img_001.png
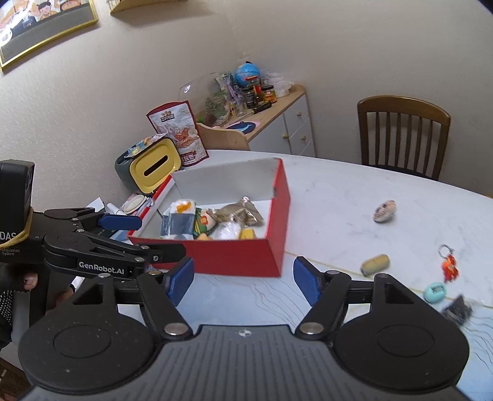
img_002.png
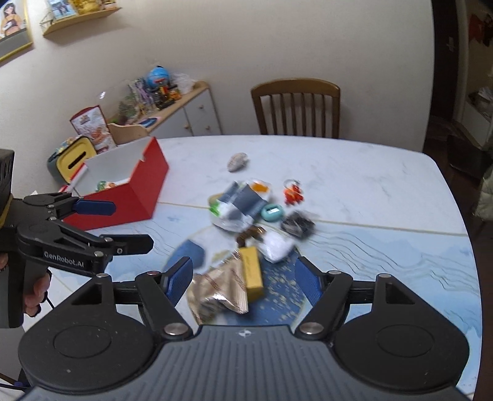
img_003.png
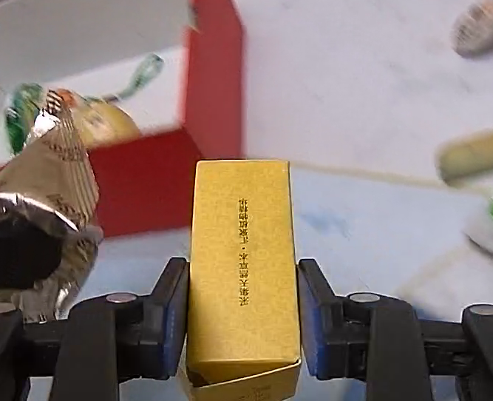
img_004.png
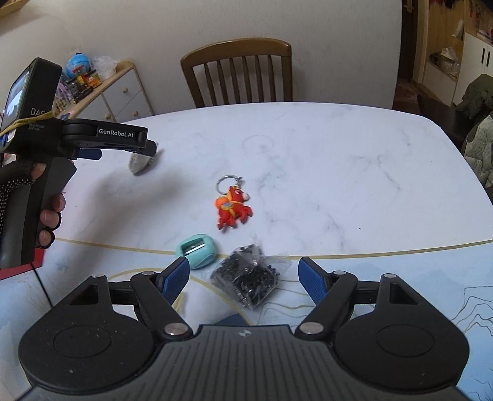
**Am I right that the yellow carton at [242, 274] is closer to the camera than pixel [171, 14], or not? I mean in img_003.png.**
yep

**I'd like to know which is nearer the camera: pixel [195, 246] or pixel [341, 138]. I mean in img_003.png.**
pixel [195, 246]

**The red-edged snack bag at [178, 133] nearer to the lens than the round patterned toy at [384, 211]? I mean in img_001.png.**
nope

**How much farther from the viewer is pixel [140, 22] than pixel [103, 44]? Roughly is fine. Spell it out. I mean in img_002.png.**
seven inches

